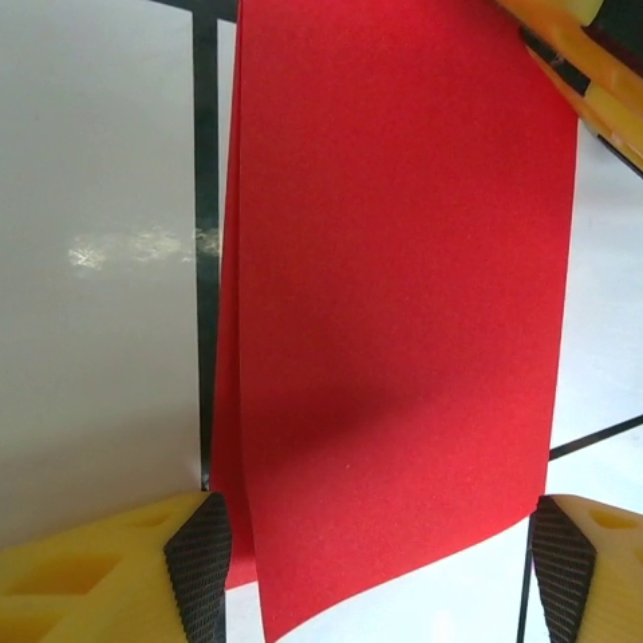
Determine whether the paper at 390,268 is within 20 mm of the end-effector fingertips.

no

